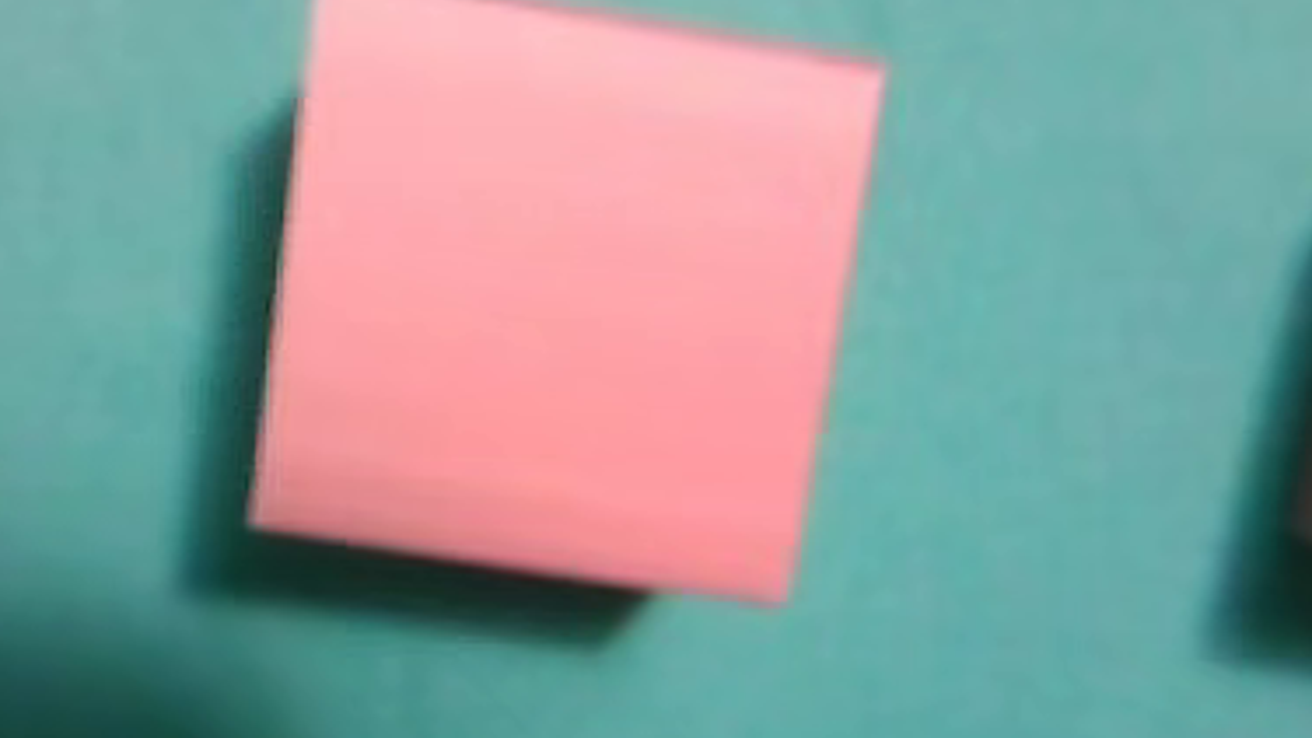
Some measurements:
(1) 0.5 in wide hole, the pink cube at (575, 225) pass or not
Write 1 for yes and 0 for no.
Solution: 0
